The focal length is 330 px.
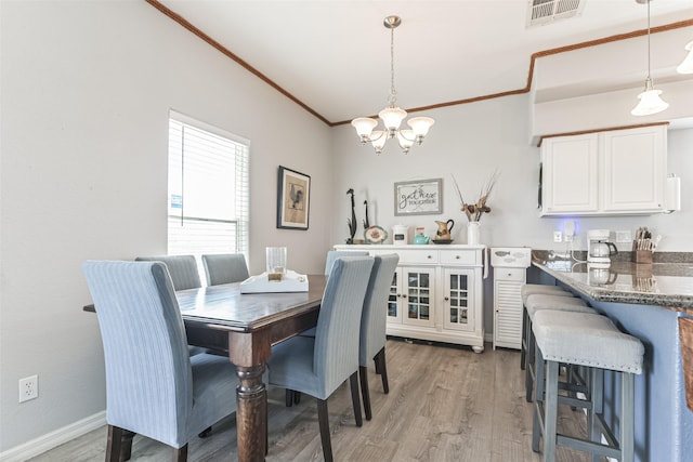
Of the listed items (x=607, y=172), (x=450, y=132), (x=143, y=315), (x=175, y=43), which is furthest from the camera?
(x=450, y=132)

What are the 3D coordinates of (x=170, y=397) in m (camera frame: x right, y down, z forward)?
(-0.64, 0.61, 1.20)

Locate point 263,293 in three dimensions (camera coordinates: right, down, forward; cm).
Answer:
(-49, 37, 193)

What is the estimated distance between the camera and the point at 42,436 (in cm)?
173

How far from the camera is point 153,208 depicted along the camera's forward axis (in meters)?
2.31

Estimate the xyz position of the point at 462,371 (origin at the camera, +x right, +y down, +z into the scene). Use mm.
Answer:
(985, 1191, 2779)

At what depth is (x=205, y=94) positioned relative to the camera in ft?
8.91

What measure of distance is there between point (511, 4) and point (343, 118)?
249cm

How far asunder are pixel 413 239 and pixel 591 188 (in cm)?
187

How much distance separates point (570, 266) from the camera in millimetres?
2201

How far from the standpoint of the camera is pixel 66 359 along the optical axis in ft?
6.05

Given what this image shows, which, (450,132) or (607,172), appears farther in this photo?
(450,132)

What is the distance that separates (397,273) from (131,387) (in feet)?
9.09

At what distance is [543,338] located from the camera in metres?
1.37

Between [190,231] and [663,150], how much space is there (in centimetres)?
399

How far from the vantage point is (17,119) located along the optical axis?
1666mm

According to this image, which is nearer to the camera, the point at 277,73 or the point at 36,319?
the point at 36,319

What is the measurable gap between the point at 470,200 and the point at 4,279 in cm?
390

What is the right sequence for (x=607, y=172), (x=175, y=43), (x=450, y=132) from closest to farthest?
1. (x=175, y=43)
2. (x=607, y=172)
3. (x=450, y=132)

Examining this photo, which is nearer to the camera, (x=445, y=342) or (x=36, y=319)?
(x=36, y=319)

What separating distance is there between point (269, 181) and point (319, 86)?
1171mm

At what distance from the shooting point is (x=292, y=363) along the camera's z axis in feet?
5.45

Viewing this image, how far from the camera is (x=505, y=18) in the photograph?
97.0 inches
